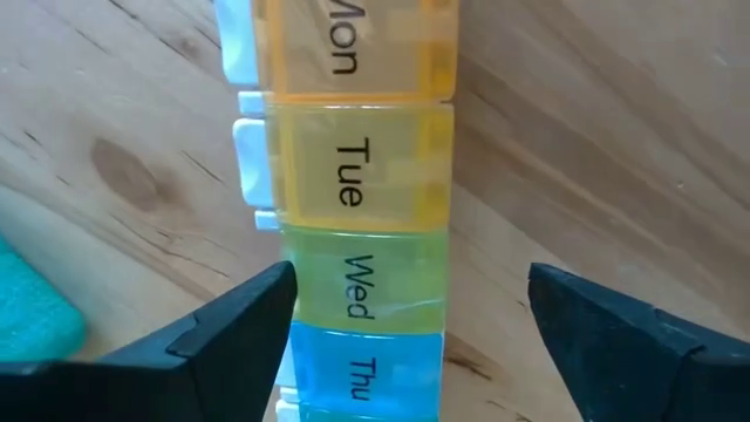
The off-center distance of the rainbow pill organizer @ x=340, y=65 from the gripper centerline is 0.02 meters left.
